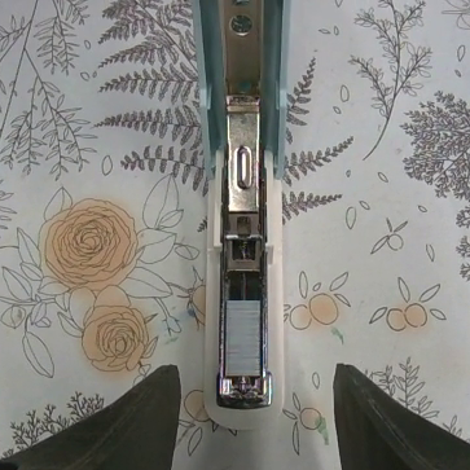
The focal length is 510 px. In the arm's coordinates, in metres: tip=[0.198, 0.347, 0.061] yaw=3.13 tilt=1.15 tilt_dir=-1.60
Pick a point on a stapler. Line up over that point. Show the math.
Stapler: at (241, 30)
Where the gripper would land: (255, 386)
Error right in the picture: about -0.004 m
Error up in the picture: about 0.099 m
Picture right, in the arm's axes = (cos(yaw), sin(yaw)) = (cos(3.13), sin(3.13)) = (-1.000, 0.012)
Picture up, in the arm's axes = (-sin(yaw), cos(yaw)) = (-0.012, -1.000)
Move = error right * picture right + error up * picture up = -0.004 * (-1.000, 0.012) + 0.099 * (-0.012, -1.000) = (0.003, -0.099) m
Target = tip + move = (0.198, 0.347) + (0.003, -0.099) = (0.201, 0.248) m
Length of the move = sqrt(0.003^2 + (-0.099)^2) = 0.099 m
Lined up before the move (within 0.02 m)? 0.099 >= 0.02, so no
